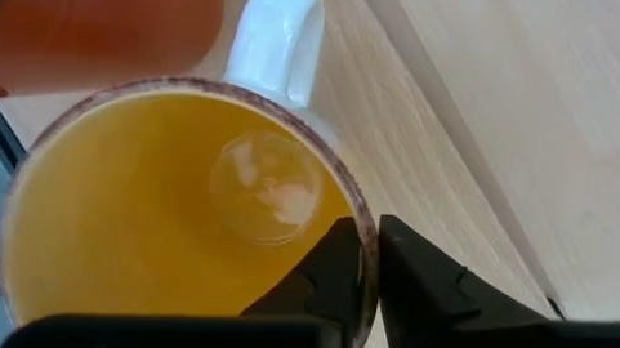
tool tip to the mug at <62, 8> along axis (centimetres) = 1.3
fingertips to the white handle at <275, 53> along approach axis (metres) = 0.013
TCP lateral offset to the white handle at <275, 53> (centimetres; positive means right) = -2.4
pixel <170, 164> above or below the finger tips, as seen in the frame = above
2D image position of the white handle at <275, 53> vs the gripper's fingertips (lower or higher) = higher
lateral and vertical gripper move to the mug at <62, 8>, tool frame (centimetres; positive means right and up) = (-7.6, 5.6)
